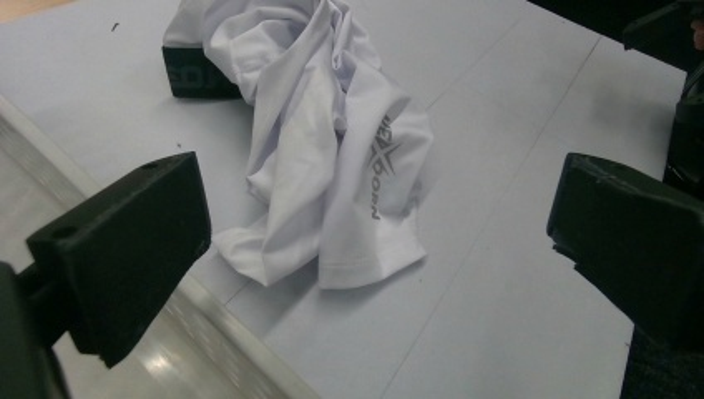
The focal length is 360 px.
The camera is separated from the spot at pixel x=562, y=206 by 8.4 cm.
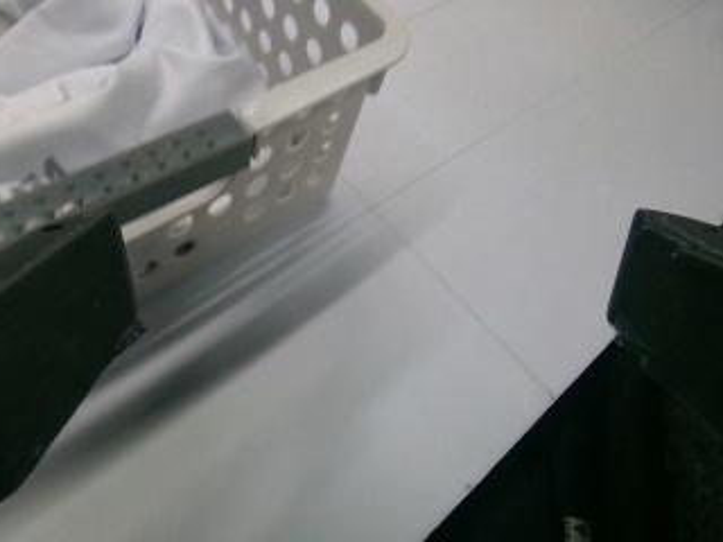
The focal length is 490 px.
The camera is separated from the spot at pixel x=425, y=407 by 18.0 cm.
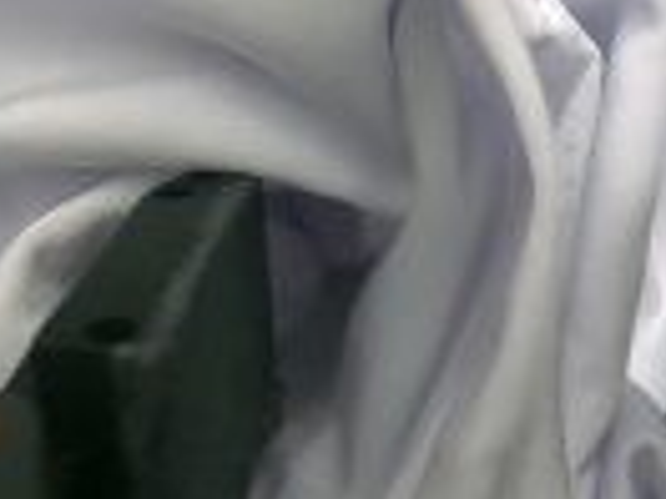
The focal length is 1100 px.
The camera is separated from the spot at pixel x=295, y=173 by 9.1 cm.
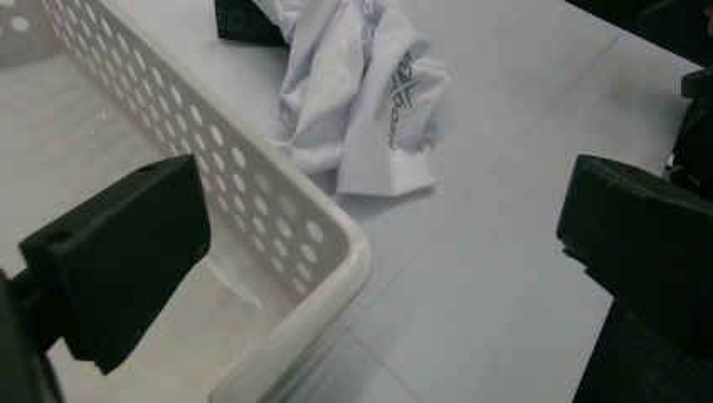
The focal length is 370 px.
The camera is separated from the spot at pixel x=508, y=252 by 23.6 cm.
